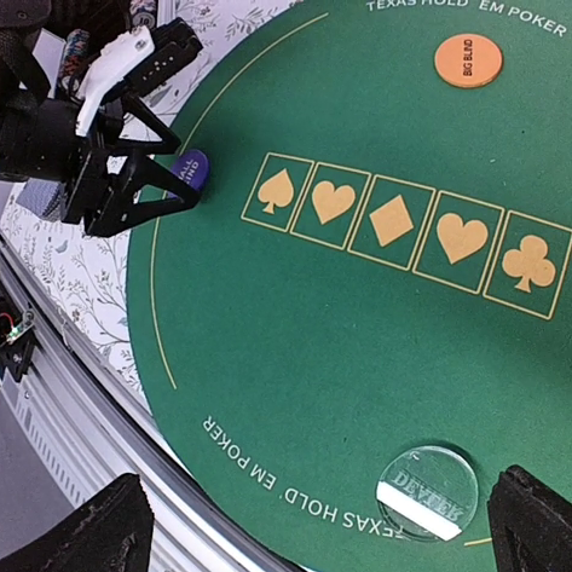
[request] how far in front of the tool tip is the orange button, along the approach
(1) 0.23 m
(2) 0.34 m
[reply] (1) 0.23 m
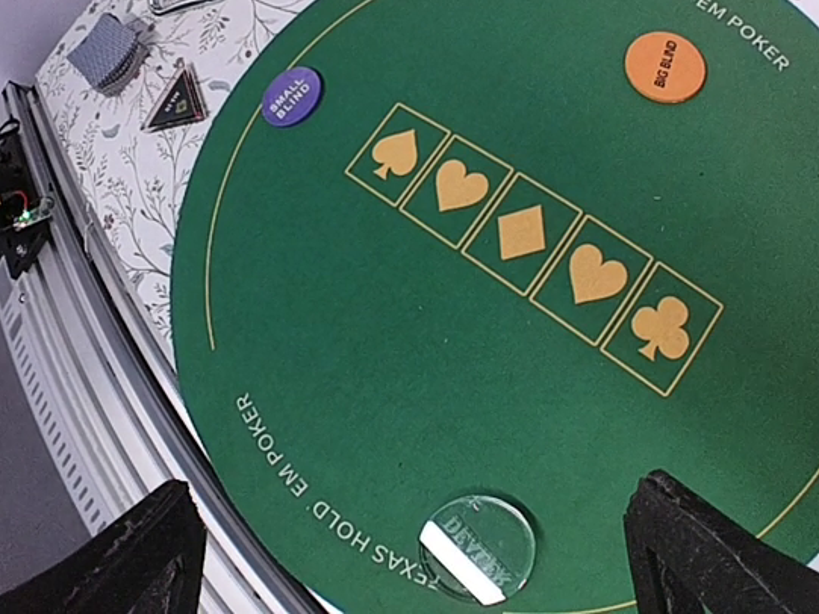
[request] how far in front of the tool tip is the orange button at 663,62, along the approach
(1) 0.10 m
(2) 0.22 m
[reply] (2) 0.22 m
